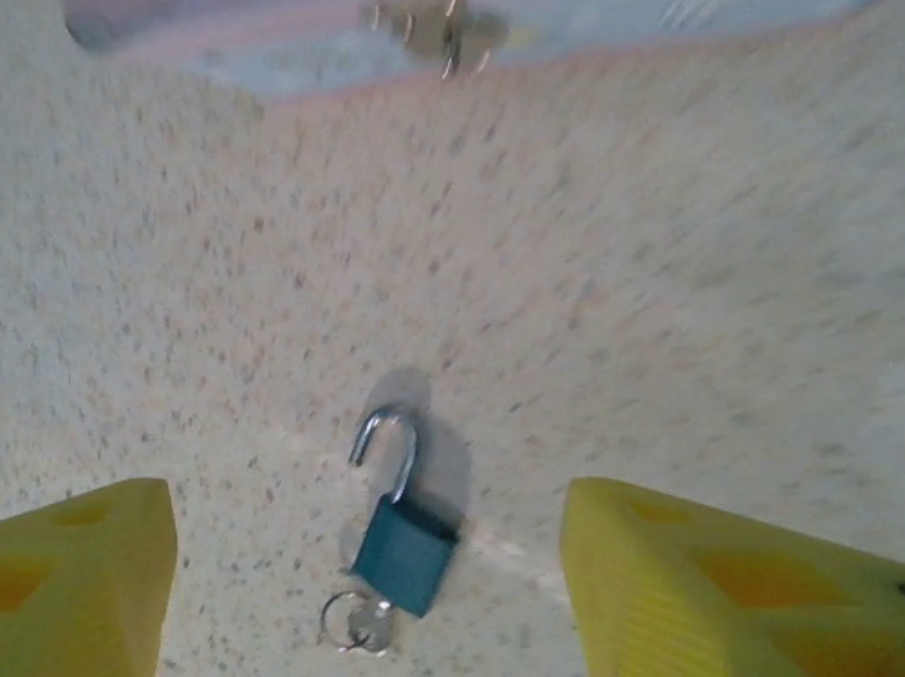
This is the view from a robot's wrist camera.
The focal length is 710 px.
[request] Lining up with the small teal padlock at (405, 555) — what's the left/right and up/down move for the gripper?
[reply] right: 1.2 centimeters, down: 8.8 centimeters
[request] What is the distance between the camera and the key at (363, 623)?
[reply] 20.9 centimeters
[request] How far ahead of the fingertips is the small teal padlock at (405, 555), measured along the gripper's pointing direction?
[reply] 6.8 centimeters
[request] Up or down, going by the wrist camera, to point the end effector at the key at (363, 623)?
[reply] down
